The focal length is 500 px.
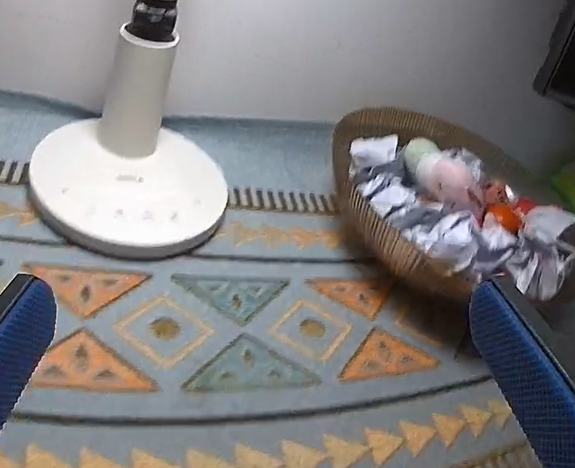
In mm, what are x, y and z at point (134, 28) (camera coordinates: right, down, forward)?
(-110, -144, 322)

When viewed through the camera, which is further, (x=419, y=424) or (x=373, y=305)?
(x=373, y=305)

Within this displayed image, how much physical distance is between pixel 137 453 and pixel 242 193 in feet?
0.812

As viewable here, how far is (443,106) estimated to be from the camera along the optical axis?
536mm

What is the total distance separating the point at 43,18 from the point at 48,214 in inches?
7.06

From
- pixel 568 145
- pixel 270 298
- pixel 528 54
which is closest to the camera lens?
pixel 270 298

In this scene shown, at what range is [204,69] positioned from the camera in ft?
1.406

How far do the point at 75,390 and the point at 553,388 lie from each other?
0.765 feet

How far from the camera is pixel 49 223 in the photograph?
31.9 cm

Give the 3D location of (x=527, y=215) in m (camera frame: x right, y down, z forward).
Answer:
(0.225, -0.009, 0.429)

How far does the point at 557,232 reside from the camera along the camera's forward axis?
0.383 metres

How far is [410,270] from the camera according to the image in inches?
13.19

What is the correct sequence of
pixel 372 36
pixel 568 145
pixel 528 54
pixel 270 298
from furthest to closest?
pixel 568 145 > pixel 528 54 > pixel 372 36 > pixel 270 298

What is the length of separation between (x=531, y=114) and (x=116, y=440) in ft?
1.955

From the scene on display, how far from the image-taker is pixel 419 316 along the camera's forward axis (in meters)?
0.378

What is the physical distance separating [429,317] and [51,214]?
0.290 m

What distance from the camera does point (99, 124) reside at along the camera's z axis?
37.8cm

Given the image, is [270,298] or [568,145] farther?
[568,145]

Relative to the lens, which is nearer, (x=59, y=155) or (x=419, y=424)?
(x=419, y=424)

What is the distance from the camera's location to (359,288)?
381 millimetres

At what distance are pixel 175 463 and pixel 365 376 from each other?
0.138m

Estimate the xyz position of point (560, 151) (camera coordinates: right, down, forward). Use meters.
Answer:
(0.406, -0.103, 0.651)

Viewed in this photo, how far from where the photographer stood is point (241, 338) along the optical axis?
1.014 feet
